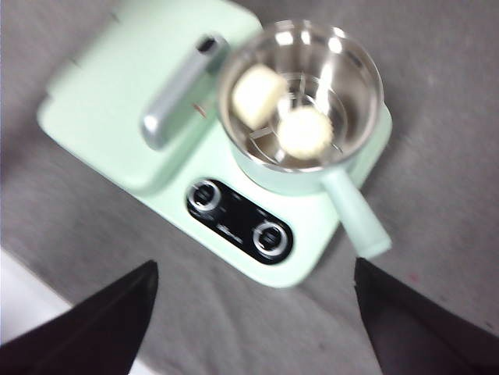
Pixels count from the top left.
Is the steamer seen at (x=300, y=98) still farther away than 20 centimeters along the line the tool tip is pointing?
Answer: Yes
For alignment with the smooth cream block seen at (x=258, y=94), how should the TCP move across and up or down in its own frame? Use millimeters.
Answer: 2 millimeters to the right / 31 millimeters up
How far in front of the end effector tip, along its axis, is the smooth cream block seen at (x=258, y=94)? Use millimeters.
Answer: 254 millimeters
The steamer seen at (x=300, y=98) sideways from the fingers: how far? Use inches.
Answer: 1.9 inches to the right
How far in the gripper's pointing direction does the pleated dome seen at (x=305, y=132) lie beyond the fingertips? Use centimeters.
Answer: 23.3 centimeters
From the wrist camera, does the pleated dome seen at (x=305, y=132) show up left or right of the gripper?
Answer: Right
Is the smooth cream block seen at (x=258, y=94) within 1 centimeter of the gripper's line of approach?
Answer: No
